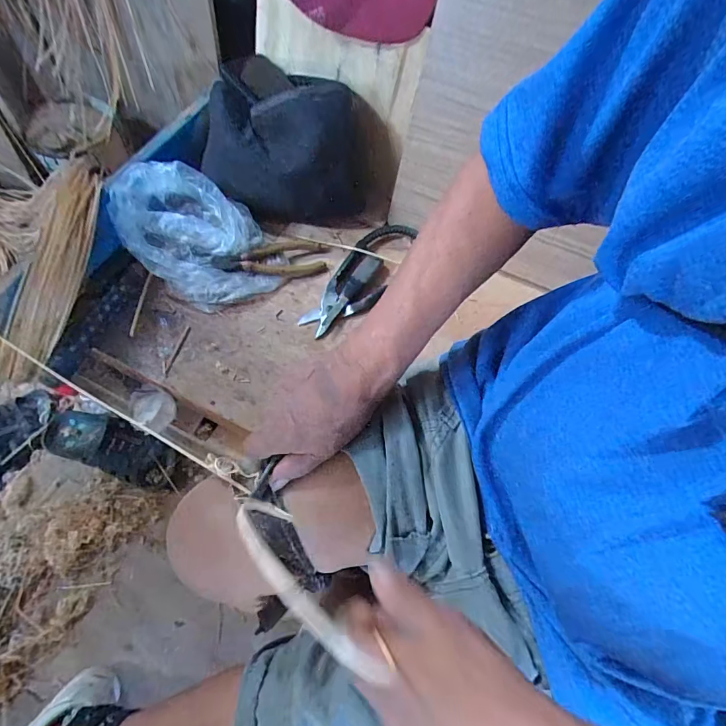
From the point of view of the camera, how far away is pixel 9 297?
469 mm

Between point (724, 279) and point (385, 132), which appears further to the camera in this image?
point (385, 132)

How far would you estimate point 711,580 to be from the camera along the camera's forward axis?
8.01 inches

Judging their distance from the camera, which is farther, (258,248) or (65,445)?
(65,445)

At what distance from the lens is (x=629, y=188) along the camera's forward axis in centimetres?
22.0

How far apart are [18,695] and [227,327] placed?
60.4 cm

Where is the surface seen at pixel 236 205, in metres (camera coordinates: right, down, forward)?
(-0.175, -0.218, 0.590)

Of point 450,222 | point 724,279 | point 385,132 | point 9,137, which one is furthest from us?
point 9,137

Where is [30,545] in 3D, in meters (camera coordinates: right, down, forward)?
(-0.531, 0.291, 0.682)

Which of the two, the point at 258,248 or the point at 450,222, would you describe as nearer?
the point at 450,222

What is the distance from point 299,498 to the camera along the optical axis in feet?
1.149

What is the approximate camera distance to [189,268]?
0.555 metres

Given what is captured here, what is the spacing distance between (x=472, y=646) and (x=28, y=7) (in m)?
1.124

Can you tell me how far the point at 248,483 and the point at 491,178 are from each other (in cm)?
29.9

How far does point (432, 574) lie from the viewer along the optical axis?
1.149 ft

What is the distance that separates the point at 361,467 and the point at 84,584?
60.2 centimetres

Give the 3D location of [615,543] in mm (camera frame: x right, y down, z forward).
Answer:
(134, 95, 226)

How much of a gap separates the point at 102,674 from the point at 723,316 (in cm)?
79.9

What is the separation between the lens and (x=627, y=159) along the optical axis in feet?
0.858

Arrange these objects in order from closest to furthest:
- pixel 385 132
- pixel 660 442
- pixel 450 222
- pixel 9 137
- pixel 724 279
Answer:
pixel 724 279
pixel 660 442
pixel 450 222
pixel 385 132
pixel 9 137

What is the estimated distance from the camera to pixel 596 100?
241mm

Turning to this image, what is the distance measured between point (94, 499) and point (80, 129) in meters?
0.686

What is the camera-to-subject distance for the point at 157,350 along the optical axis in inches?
21.01
